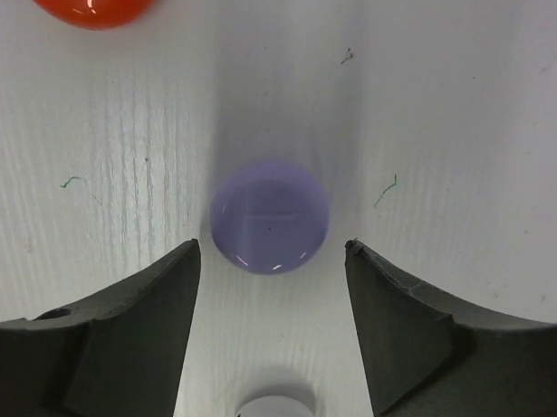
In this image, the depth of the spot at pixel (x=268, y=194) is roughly 14.0 centimetres.
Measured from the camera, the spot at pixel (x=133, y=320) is 8.0 centimetres away.
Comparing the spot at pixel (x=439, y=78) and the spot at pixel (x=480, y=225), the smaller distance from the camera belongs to the spot at pixel (x=439, y=78).
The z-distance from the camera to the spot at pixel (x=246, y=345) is 18.0 centimetres.
